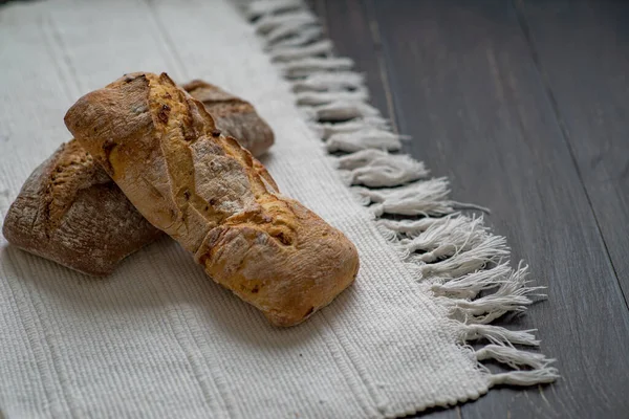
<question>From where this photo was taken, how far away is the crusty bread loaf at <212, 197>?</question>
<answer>789 millimeters</answer>
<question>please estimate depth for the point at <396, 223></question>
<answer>861 millimeters</answer>
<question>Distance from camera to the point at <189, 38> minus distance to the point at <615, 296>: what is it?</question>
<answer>221 millimeters</answer>
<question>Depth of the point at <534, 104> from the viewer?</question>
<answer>994 millimeters</answer>
